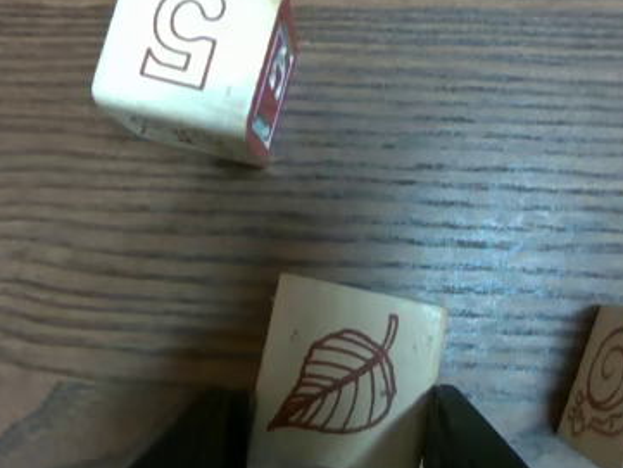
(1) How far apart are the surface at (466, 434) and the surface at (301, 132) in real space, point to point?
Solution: 3.1in
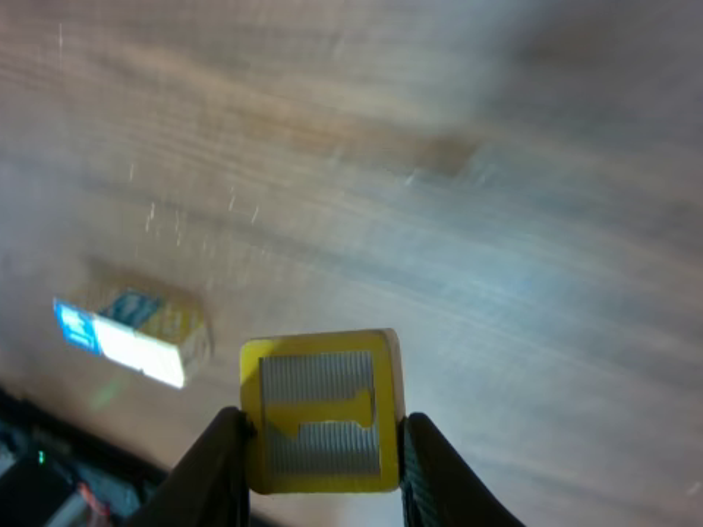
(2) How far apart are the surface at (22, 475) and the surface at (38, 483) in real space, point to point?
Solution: 0.7in
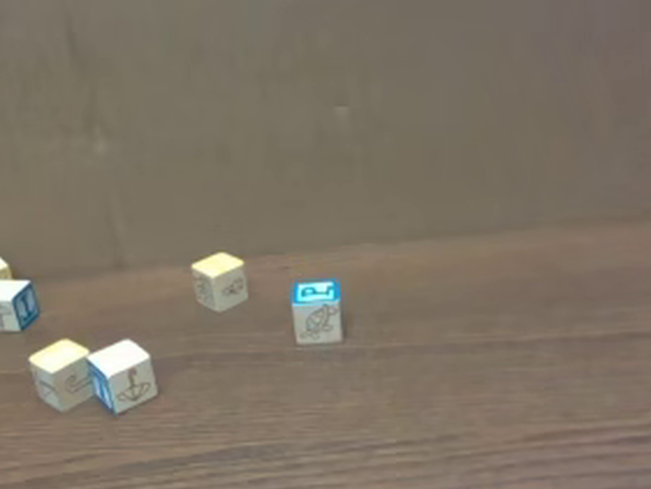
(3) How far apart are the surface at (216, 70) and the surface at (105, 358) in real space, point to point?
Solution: 9.8in
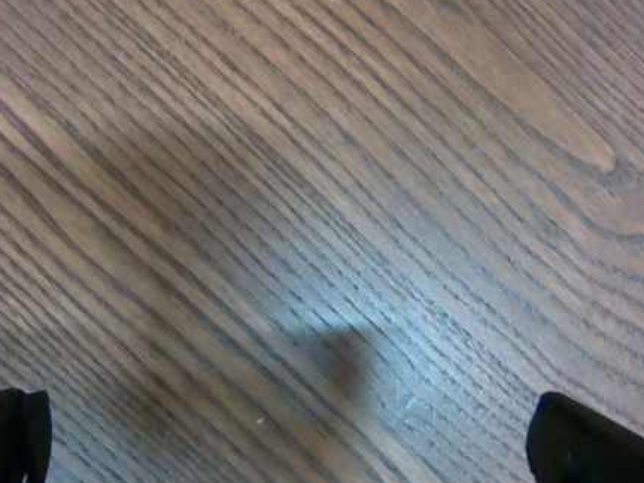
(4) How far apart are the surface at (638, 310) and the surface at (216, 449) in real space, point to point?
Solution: 5.8in
